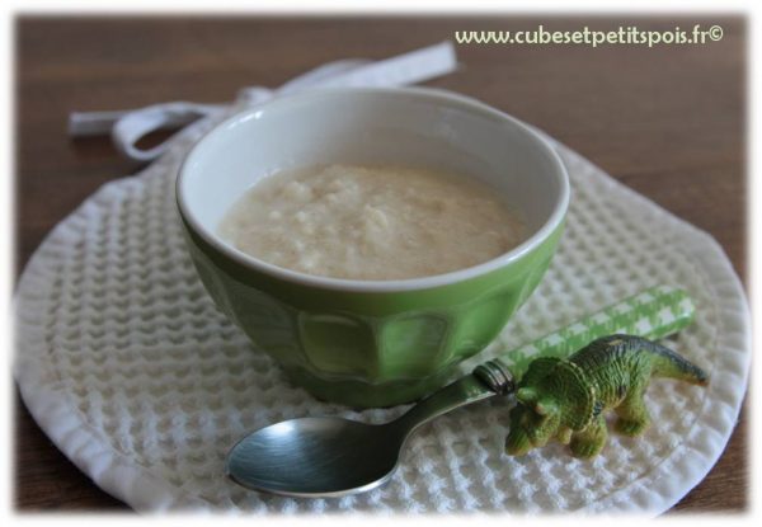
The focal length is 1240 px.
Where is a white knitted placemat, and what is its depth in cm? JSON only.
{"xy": [213, 385], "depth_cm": 36.4}
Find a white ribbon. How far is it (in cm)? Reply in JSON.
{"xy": [255, 95], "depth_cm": 50.5}
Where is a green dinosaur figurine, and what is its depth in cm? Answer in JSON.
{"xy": [592, 394], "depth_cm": 33.4}
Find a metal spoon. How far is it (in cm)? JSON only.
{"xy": [381, 446], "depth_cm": 34.1}
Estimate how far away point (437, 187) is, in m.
0.393
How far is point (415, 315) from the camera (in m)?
0.320
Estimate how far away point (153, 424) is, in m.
0.350
